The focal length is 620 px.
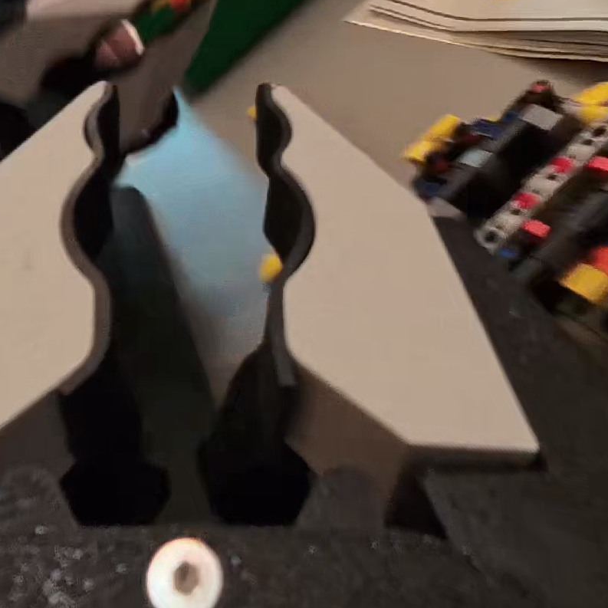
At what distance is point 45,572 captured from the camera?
0.176 feet

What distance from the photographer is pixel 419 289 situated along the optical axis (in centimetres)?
8.7

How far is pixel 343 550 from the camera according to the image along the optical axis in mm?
59

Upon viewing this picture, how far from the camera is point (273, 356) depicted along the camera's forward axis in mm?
77

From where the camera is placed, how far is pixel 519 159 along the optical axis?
23.0 centimetres

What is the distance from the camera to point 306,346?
78mm

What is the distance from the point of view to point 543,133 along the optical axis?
22.3 centimetres

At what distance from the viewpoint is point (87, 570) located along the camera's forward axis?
0.179ft
